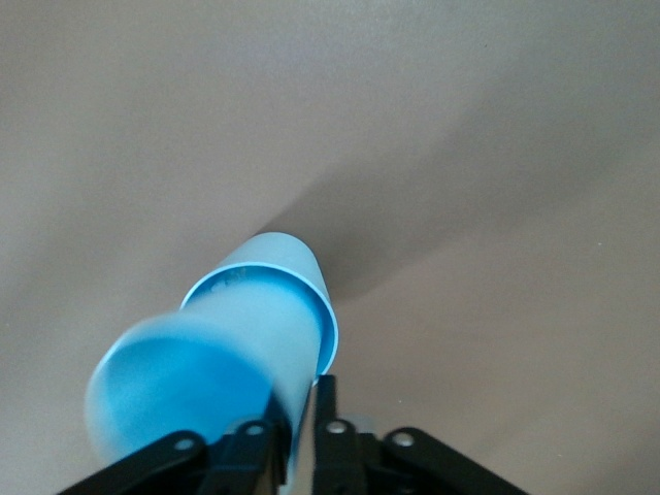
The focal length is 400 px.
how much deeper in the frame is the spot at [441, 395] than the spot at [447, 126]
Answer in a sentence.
The depth offset of the spot at [441, 395] relative to the spot at [447, 126] is 6.6 cm.
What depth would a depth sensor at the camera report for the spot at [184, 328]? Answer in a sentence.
The spot at [184, 328] sits 15.7 cm from the camera.
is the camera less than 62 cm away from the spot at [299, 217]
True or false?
true
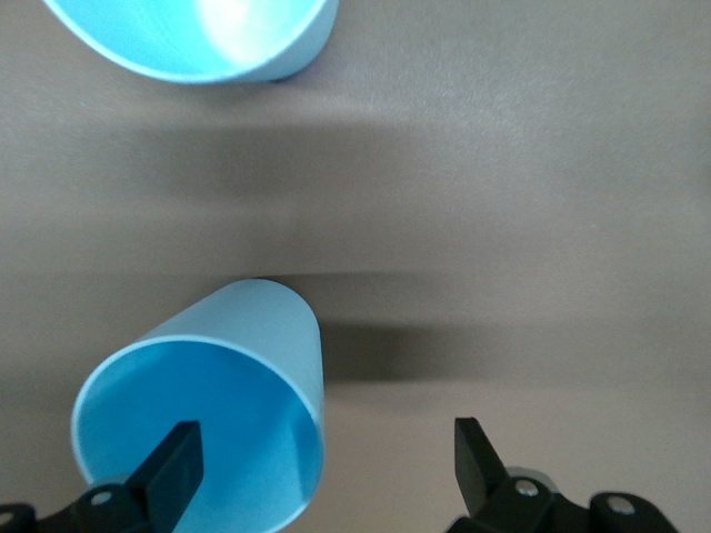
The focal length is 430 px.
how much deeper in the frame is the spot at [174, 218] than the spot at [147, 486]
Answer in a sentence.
The depth offset of the spot at [174, 218] relative to the spot at [147, 486] is 8.5 cm.
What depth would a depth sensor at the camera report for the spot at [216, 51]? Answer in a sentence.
The spot at [216, 51] sits 17.4 cm from the camera.
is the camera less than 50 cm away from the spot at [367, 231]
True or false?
true
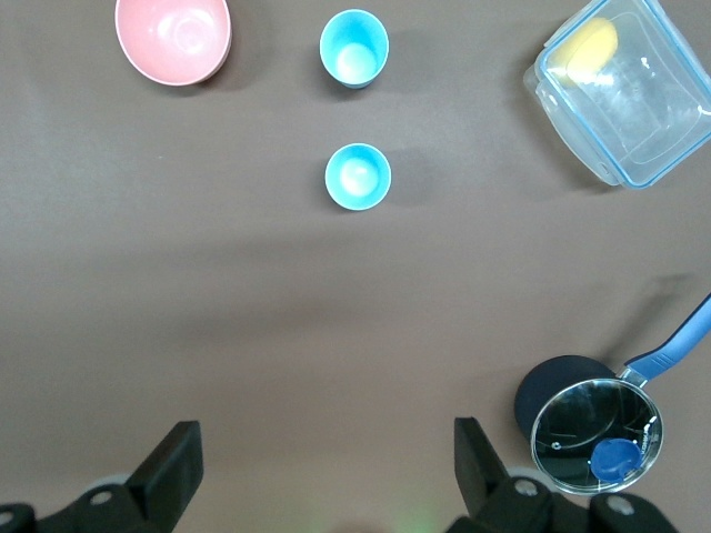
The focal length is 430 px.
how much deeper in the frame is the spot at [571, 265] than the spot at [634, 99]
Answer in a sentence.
The depth offset of the spot at [571, 265] relative to the spot at [634, 99] is 10.0 cm.
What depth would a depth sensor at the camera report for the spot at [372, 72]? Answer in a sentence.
The spot at [372, 72] sits 55.4 cm from the camera.
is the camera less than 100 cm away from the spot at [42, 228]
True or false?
true
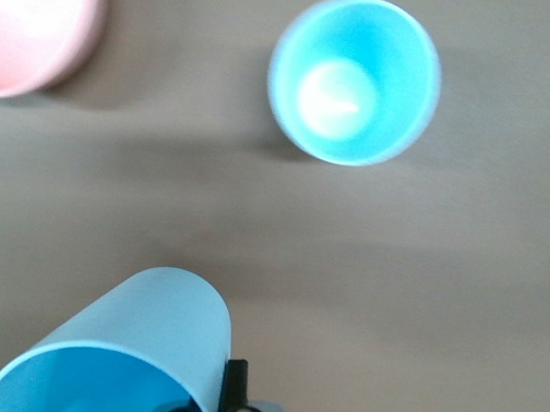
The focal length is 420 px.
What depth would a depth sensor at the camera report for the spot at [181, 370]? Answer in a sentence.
The spot at [181, 370] sits 11.9 cm from the camera.
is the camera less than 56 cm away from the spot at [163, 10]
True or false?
true
